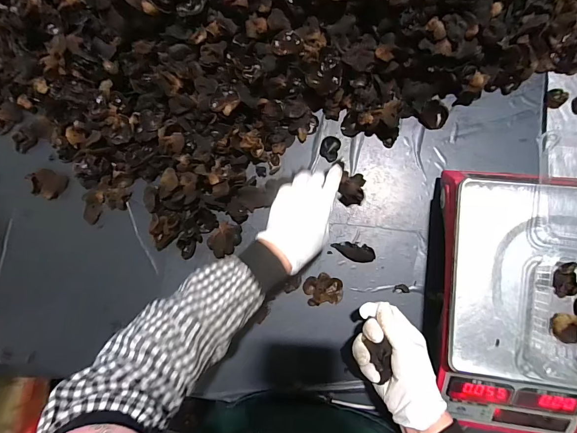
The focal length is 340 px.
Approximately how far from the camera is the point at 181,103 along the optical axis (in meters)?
0.52

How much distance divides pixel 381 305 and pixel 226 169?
11.56 inches

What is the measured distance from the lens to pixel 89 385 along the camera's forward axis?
305 mm

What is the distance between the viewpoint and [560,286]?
354 millimetres

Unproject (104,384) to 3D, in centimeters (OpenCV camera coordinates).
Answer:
(-16.5, 15.1, 30.6)

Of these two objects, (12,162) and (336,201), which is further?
(12,162)

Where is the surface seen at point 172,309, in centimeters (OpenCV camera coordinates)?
(-11.8, 9.5, 34.6)

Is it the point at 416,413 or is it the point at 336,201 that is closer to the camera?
the point at 416,413

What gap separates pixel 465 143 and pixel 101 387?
1.781 ft

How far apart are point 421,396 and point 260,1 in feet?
1.75

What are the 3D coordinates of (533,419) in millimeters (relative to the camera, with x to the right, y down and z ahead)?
(300, 249, 408)

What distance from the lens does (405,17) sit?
17.05 inches

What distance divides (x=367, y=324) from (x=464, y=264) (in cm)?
13.4

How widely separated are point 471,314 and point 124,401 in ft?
1.18

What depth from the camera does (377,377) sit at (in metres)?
0.39

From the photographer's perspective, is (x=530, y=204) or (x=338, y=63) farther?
(x=338, y=63)

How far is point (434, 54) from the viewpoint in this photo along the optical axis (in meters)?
0.44

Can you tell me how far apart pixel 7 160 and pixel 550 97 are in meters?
0.88

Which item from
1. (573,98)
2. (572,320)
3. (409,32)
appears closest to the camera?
(572,320)

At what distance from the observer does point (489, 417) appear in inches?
16.28

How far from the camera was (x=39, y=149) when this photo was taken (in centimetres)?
59.2

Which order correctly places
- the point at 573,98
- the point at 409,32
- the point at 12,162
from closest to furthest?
the point at 409,32, the point at 573,98, the point at 12,162

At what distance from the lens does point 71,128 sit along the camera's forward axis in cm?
53.9
